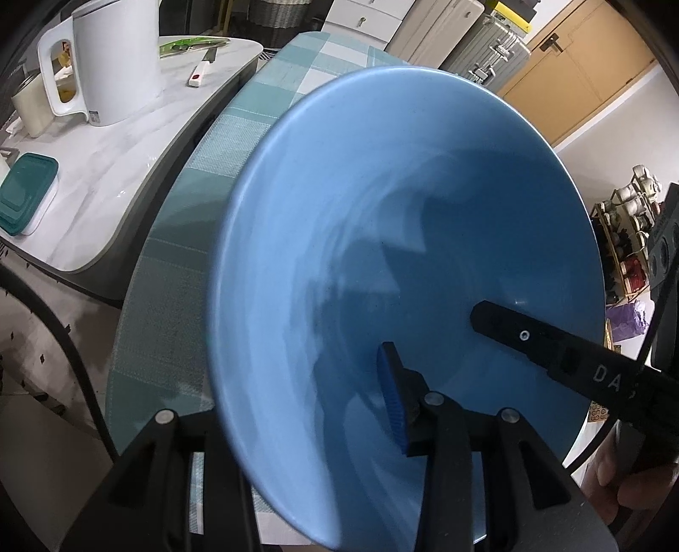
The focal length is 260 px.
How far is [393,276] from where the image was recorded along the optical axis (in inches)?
5.42

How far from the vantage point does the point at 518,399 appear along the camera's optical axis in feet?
0.38

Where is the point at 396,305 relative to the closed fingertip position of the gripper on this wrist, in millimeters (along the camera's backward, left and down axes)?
(-7, -32, -22)

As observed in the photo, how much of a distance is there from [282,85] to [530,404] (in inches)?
14.04

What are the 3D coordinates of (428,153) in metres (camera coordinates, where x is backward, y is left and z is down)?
(-0.105, -0.042, -0.059)

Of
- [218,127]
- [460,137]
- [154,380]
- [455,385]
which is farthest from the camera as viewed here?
[218,127]

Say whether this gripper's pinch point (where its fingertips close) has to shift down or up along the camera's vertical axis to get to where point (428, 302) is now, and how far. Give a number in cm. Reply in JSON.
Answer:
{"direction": "up", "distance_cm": 2.3}

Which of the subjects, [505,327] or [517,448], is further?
[505,327]

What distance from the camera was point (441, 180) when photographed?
12.0 centimetres

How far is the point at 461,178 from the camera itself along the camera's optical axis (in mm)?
115

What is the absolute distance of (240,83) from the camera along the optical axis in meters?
0.37

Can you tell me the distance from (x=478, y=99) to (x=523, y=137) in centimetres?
3.0

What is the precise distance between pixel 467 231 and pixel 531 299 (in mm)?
58

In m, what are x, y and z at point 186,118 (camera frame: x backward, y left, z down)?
(-0.269, 0.215, -0.232)

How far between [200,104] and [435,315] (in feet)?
1.36

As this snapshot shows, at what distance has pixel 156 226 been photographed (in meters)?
0.14

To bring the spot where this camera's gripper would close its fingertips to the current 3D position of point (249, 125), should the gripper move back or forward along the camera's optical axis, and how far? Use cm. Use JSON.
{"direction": "forward", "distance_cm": 6.1}

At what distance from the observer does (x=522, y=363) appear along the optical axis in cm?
12.4

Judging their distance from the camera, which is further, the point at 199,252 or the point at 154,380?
the point at 199,252

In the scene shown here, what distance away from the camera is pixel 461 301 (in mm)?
148

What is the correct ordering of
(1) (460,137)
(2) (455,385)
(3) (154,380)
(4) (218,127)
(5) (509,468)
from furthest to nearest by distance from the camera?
(4) (218,127)
(2) (455,385)
(3) (154,380)
(1) (460,137)
(5) (509,468)

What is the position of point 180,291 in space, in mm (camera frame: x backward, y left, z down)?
(-137, 96, 6)

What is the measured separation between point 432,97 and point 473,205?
7.1 cm

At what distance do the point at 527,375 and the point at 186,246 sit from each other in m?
0.23

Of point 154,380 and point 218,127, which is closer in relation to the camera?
point 154,380

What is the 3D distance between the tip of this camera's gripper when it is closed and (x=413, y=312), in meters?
0.05

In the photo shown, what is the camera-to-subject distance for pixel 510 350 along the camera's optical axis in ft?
0.43
